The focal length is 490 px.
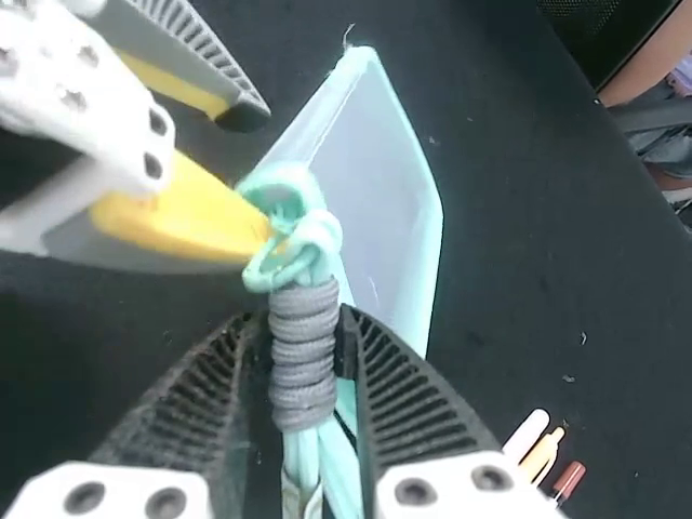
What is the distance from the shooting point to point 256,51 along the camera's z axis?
12.63 inches

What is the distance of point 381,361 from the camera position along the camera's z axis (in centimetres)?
11.0

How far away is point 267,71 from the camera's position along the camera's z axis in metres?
0.32

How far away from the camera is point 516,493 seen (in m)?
0.07

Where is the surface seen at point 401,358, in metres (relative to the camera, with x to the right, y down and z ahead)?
(0.010, 0.022, 0.110)

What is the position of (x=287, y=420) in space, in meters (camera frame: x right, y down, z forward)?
(-0.017, 0.040, 0.122)

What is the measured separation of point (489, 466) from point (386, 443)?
0.02m

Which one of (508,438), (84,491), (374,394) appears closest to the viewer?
(84,491)

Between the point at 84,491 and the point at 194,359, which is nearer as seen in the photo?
the point at 84,491

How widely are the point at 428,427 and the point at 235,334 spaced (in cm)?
5.3

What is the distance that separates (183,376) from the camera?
3.95 inches

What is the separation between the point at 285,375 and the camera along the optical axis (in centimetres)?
12.1

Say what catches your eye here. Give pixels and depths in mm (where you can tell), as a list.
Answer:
- pouch (373,185)
- grey-wrapped strap (302,351): 122 mm
- mint ring (283,237)

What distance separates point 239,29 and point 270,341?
0.27m

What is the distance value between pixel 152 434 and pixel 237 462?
16 millimetres

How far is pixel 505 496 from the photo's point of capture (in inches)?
2.92

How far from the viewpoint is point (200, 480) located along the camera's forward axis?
7.4 cm
